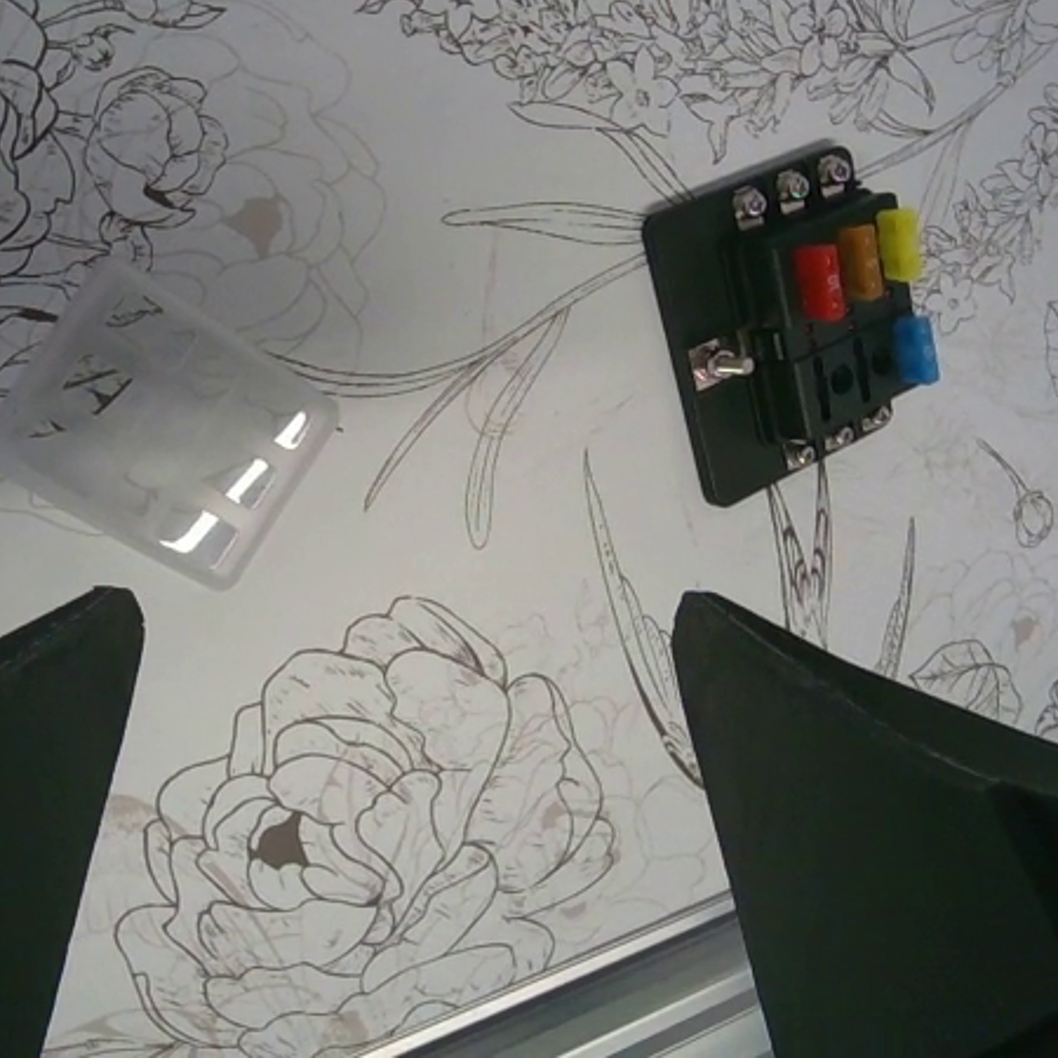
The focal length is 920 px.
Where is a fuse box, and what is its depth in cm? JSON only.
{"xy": [802, 344], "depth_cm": 24.6}
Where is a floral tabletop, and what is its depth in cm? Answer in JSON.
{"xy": [440, 144], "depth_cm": 21.9}
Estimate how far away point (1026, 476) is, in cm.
32.0
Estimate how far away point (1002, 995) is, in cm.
6.9
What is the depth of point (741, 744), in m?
0.121
